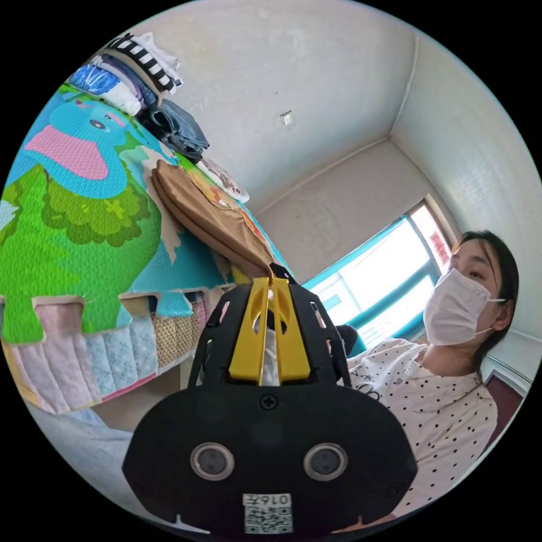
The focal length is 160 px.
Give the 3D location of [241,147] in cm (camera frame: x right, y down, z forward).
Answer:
(-25.9, -108.0, 107.1)

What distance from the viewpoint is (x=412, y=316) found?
6.170ft

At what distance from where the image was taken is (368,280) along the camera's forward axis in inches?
82.35

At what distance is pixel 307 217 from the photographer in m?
2.091

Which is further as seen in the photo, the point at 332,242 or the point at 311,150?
the point at 332,242

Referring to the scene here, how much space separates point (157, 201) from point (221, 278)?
19.3 centimetres

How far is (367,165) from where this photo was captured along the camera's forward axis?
5.719 feet

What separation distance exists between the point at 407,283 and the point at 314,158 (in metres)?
2.178

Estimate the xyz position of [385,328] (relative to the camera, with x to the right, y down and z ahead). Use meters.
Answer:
(1.750, 0.802, 2.022)

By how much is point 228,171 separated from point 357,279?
83.71 inches

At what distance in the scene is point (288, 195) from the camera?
2.140m

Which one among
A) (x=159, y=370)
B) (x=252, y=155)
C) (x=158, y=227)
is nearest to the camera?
(x=159, y=370)

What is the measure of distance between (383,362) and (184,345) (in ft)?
1.532

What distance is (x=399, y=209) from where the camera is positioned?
1.666m

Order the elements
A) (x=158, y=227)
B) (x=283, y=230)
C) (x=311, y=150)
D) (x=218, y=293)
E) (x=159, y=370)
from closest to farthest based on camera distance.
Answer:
(x=159, y=370) < (x=158, y=227) < (x=218, y=293) < (x=311, y=150) < (x=283, y=230)

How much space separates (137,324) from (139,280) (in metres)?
0.049

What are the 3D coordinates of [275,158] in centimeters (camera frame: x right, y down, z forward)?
(3.8, -122.1, 140.1)

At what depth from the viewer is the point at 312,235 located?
208.9 cm

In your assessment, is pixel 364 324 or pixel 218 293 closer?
pixel 218 293

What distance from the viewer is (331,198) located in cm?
196.8

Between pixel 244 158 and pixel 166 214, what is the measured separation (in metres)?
1.359

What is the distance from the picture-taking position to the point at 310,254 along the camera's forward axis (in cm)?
210.7

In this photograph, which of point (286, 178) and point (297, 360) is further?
point (286, 178)
